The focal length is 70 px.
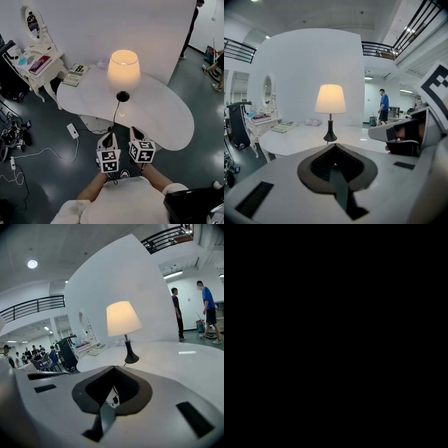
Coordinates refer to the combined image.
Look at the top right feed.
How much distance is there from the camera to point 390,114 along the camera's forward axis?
2951 millimetres

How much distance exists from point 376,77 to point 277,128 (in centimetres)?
412.1

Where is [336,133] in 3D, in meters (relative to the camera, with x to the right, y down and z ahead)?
(0.003, 0.184, 0.558)

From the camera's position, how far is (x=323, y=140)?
0.435 m

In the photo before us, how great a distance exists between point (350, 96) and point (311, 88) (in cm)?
48.8

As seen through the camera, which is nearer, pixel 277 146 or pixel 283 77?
pixel 277 146

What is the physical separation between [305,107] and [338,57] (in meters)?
0.755

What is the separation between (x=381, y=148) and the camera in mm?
333

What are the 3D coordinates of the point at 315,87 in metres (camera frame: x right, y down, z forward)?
(-0.249, -0.301, 0.768)

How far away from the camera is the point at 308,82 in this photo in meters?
0.773

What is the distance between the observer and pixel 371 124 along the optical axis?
3063mm

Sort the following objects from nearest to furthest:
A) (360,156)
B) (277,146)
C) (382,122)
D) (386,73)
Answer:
(360,156) → (277,146) → (386,73) → (382,122)

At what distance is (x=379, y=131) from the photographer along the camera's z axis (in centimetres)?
10.9

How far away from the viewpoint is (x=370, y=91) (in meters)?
3.111

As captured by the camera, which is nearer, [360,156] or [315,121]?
[360,156]

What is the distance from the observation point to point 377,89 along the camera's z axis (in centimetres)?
302.6

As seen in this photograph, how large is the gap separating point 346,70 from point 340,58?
18.7cm
